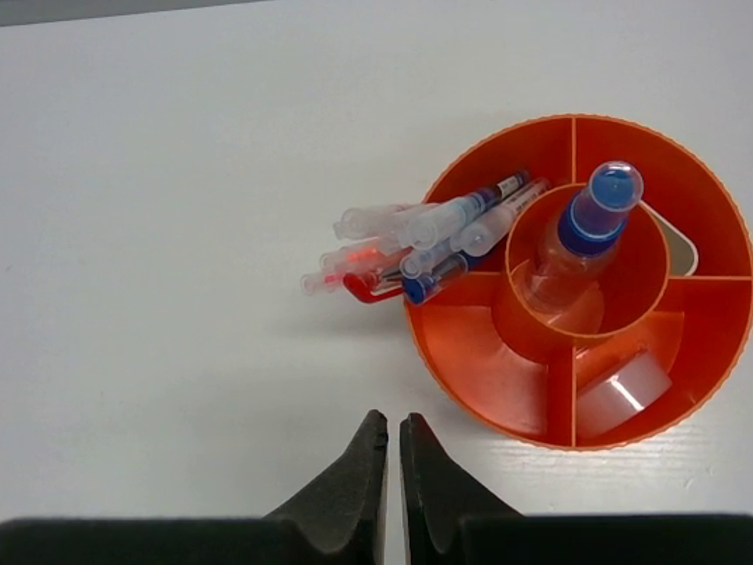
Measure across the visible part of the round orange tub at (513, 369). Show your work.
True span ≈ 14.8 cm
Edges: (555, 446), (614, 119)
Span in the image = √((614 - 555)² + (446 - 119)²) = 332 px
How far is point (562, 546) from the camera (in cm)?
3.3
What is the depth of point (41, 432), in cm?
35.1
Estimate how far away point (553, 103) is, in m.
0.347
